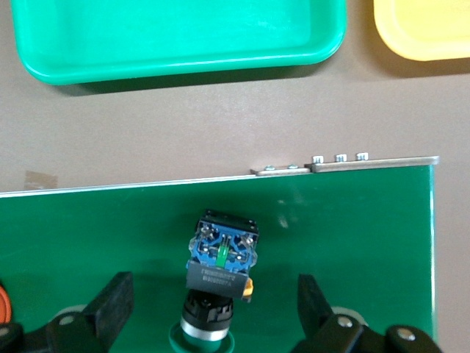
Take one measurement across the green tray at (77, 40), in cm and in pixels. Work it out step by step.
True size ≈ 24.7 cm
Edge pixels: (17, 42), (341, 42)
Size in pixels = 341 - 17 = 324 px
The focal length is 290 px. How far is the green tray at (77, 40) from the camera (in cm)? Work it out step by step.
Distance from the camera = focal length × true size / size in pixels = 290 × 24.7 / 324 = 22.1 cm
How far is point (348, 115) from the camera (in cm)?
23.9
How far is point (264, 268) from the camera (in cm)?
17.9
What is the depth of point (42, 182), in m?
0.252
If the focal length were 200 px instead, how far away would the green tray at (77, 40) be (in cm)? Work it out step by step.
Distance from the camera = focal length × true size / size in pixels = 200 × 24.7 / 324 = 15.2 cm
